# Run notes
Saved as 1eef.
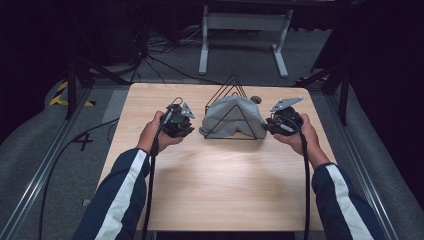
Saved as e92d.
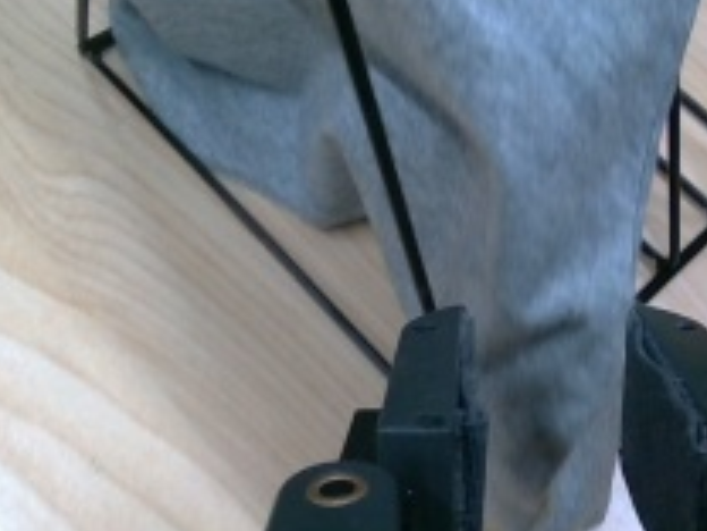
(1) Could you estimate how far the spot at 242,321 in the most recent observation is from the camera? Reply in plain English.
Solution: Along the camera's viewing axis, the spot at 242,321 in the most recent observation is 0.230 m out.
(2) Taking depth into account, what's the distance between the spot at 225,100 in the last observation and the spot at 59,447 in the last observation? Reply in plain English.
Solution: The 3D distance between the spot at 225,100 in the last observation and the spot at 59,447 in the last observation comes to 0.119 m.
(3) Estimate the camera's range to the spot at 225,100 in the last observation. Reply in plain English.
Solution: The depth at the spot at 225,100 in the last observation is 0.259 m.
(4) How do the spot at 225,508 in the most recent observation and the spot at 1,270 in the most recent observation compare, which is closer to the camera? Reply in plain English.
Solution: Between the spot at 225,508 in the most recent observation and the spot at 1,270 in the most recent observation, the one that comes first in depth is the spot at 225,508 in the most recent observation.
